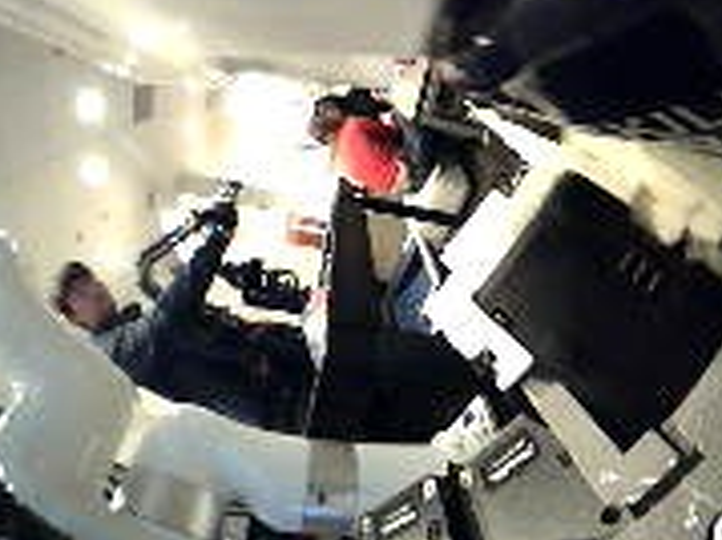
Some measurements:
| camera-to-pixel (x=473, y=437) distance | 28.6 centimetres |
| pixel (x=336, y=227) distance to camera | 84.0 centimetres |
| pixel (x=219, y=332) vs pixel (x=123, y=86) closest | pixel (x=219, y=332) |
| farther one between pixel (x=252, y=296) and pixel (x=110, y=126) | pixel (x=110, y=126) |
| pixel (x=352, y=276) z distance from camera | 66.6 centimetres |
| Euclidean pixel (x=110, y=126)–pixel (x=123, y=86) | 61.2 centimetres |
